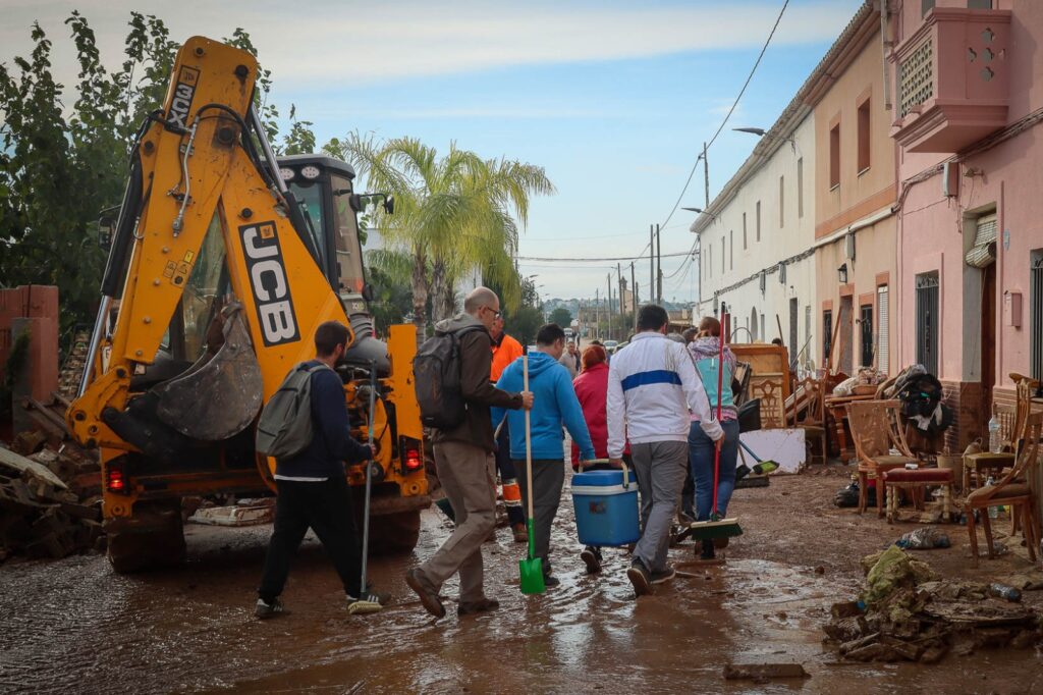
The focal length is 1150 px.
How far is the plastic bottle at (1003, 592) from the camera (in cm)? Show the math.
Edges: (988, 586), (1021, 598)
Real span ≈ 20.1 cm
Span in pixels = √((1021 − 988)² + (598 − 586)²) = 35 px
Distance = focal length × real span ÷ span in pixels = 1150 × 20.1 ÷ 35 = 660.4 cm
